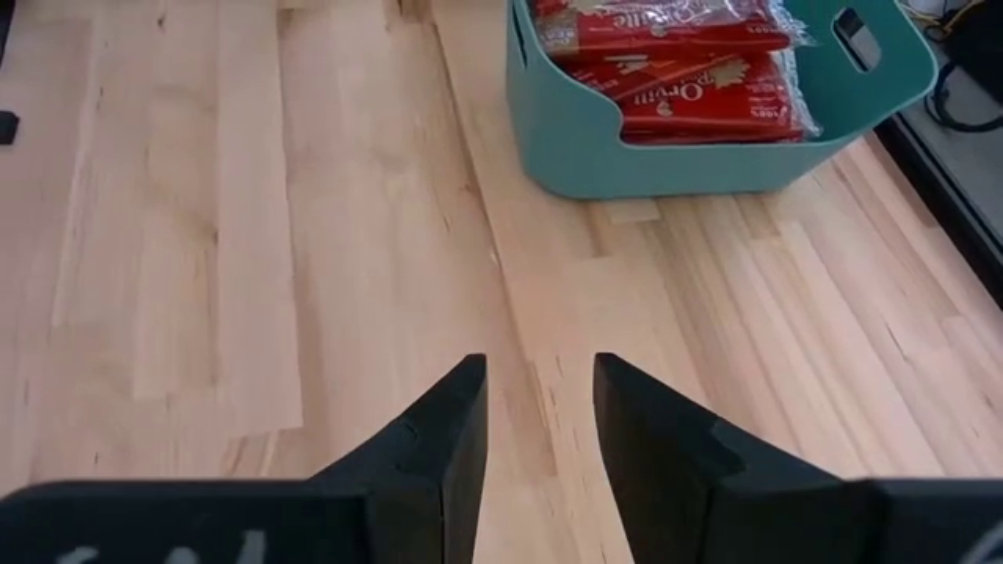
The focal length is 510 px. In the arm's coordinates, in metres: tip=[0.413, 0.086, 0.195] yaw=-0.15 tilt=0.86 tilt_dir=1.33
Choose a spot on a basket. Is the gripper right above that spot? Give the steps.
Basket: pixel (580, 162)
Going straight down, the gripper lands at: (479, 489)
Offset right in the picture ~ 0.061 m
Offset up in the picture ~ 0.198 m
Picture right, in the arm's axes = (cos(yaw), sin(yaw)) = (cos(-0.15), sin(-0.15)) = (0.989, -0.149)
Picture up, in the arm's axes = (-sin(yaw), cos(yaw)) = (0.149, 0.989)
Move = offset right * picture right + offset up * picture up = 0.061 * (0.989, -0.149) + 0.198 * (0.149, 0.989) = (0.090, 0.187) m
New position = tip + move = (0.413, 0.086) + (0.090, 0.187) = (0.503, 0.273) m
Distance to move = sqrt(0.090**2 + 0.187**2) = 0.208 m
Lined up (within 0.02 m)? 0.208 >= 0.02, so no
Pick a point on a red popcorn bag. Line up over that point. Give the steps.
Red popcorn bag: pixel (601, 30)
Going straight down, the gripper lands at: (479, 489)
Offset right in the picture ~ 0.066 m
Offset up in the picture ~ 0.264 m
Picture right, in the arm's axes = (cos(yaw), sin(yaw)) = (cos(-0.15), sin(-0.15)) = (0.989, -0.149)
Picture up, in the arm's axes = (-sin(yaw), cos(yaw)) = (0.149, 0.989)
Move = offset right * picture right + offset up * picture up = 0.066 * (0.989, -0.149) + 0.264 * (0.149, 0.989) = (0.105, 0.251) m
New position = tip + move = (0.413, 0.086) + (0.105, 0.251) = (0.518, 0.337) m
Distance to move = sqrt(0.105**2 + 0.251**2) = 0.272 m
Already lined up (within 0.02 m)? 0.272 >= 0.02, so no
